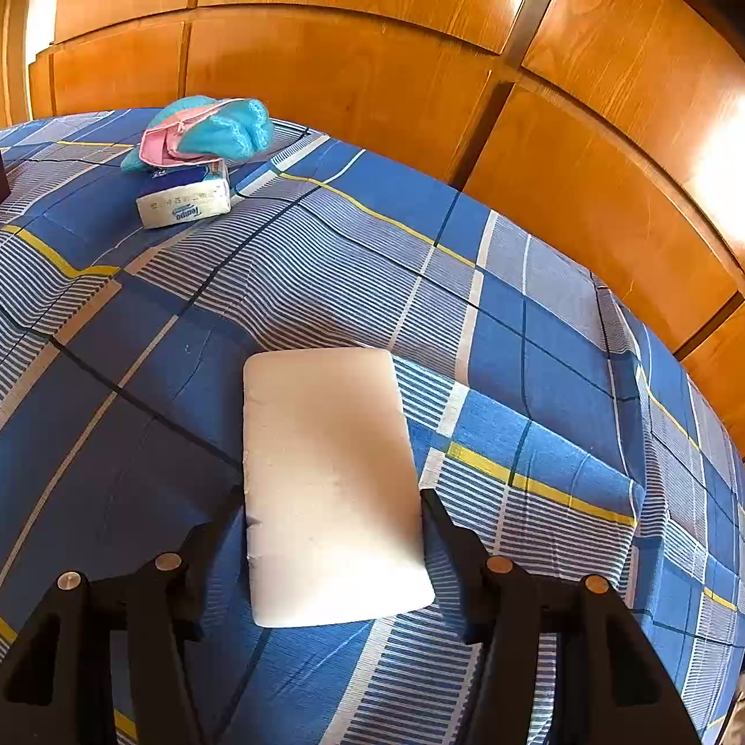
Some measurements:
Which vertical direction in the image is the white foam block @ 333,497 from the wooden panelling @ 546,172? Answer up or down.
down
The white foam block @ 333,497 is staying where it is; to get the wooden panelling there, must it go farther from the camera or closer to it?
closer
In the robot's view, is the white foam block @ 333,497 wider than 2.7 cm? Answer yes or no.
yes
